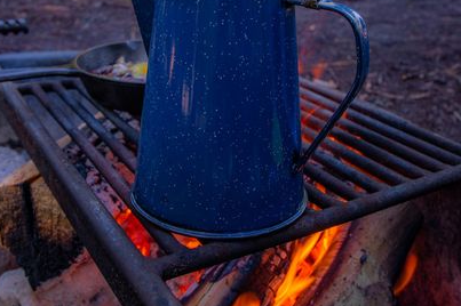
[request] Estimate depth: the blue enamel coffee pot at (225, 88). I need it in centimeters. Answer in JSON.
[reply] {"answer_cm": 43.6}
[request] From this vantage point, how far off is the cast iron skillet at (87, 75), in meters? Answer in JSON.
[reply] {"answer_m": 0.626}
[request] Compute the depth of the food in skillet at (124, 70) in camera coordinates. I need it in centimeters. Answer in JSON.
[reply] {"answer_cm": 67.0}
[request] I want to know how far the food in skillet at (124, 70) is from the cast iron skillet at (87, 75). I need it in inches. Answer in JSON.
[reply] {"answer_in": 2.1}
